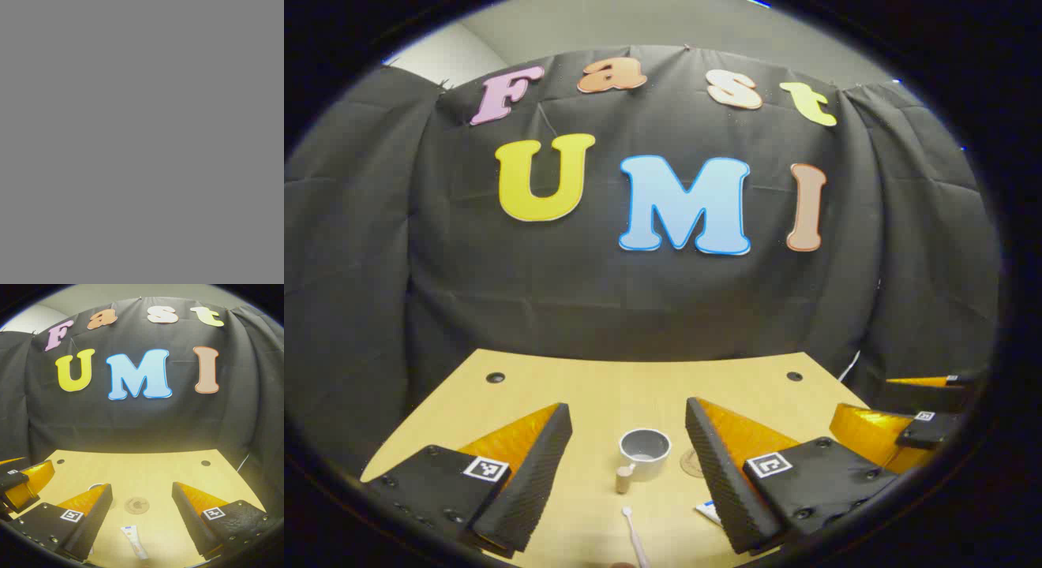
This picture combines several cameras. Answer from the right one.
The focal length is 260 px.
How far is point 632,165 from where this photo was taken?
630mm

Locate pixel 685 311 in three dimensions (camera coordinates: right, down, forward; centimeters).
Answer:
(6.9, 9.2, 74.9)

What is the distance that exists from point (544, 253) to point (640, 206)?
0.310m

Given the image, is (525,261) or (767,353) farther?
(767,353)

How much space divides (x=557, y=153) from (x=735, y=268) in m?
0.649

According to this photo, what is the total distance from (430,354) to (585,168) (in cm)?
98.5

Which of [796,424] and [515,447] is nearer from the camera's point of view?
[515,447]

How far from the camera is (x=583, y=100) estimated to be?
54.7cm

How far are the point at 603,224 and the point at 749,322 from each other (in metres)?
0.571

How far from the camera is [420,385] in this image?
2.037 feet

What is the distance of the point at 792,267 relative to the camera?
74.6 centimetres

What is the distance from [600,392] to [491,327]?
439 millimetres

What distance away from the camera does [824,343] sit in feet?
2.553

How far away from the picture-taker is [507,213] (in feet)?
1.983

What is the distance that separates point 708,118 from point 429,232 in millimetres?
1021

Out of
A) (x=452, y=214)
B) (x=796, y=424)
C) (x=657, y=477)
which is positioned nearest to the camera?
(x=657, y=477)

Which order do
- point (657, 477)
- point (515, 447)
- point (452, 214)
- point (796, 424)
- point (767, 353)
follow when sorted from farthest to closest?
point (767, 353) → point (452, 214) → point (796, 424) → point (657, 477) → point (515, 447)

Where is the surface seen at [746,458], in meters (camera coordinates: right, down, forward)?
(0.038, 0.078, 0.074)

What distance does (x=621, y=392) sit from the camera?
1.948 ft

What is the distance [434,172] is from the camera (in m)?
0.522

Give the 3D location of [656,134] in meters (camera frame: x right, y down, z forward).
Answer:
(-0.001, -0.494, 0.614)

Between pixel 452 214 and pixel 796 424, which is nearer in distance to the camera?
pixel 796 424

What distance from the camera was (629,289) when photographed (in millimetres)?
711
